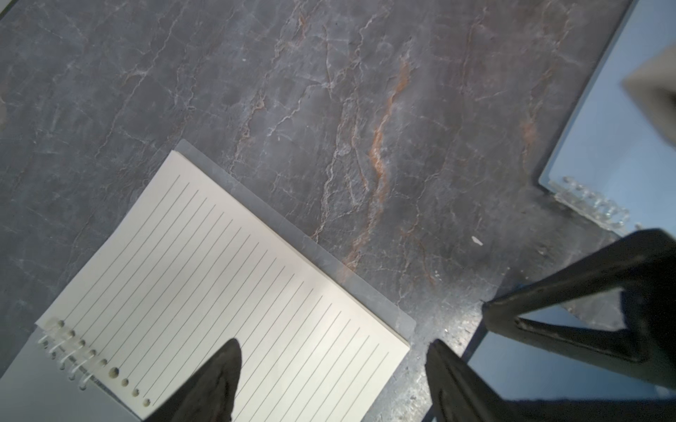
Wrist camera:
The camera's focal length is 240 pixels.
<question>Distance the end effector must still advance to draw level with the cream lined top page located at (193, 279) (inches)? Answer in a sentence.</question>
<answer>The gripper's remaining advance to be level with the cream lined top page located at (193, 279) is 2.7 in.</answer>
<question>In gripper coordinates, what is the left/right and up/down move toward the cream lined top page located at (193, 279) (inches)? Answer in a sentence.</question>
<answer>Aligning the claw with the cream lined top page located at (193, 279) in the gripper frame takes 4.0 in left and 1.0 in down.</answer>
